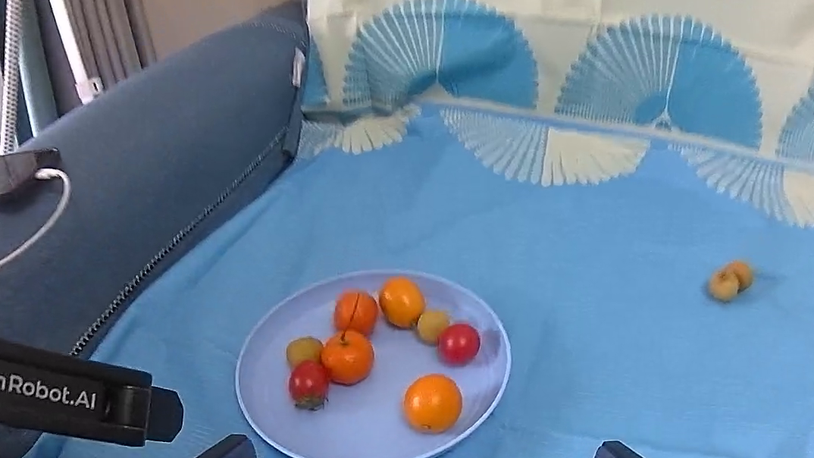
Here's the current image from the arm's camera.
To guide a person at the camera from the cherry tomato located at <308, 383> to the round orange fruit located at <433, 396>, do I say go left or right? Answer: right
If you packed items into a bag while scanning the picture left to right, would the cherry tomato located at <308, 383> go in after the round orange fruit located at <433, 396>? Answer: no
